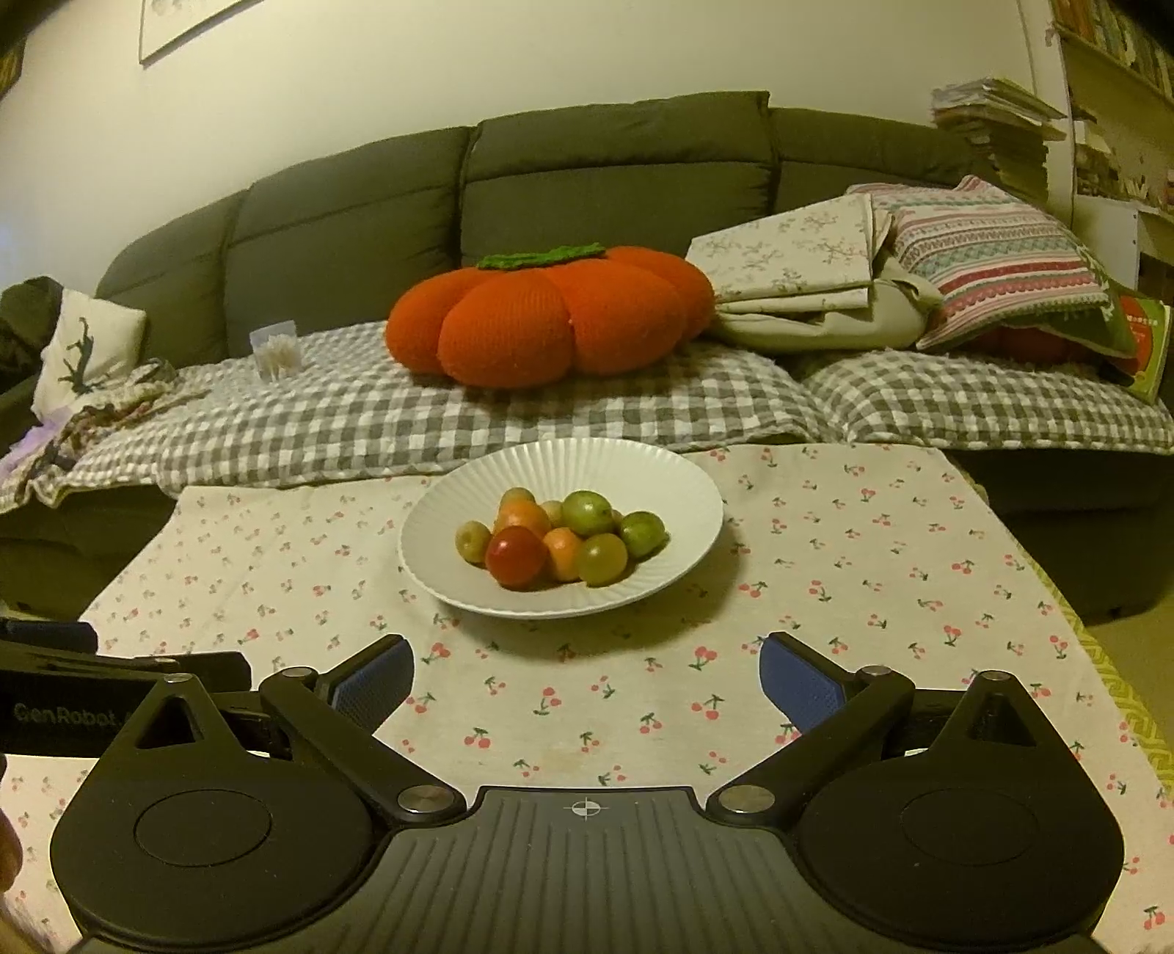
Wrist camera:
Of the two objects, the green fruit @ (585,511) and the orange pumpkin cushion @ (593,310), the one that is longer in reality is the orange pumpkin cushion.
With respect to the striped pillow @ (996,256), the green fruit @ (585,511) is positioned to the left in the frame.
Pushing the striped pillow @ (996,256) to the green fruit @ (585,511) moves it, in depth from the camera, closer
